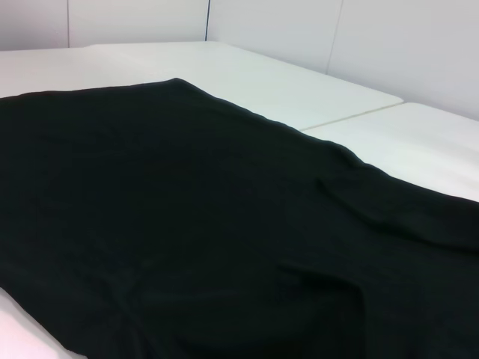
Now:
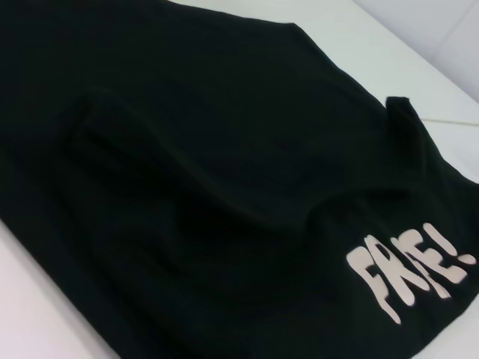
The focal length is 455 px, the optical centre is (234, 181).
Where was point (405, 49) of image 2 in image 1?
[305, 73]
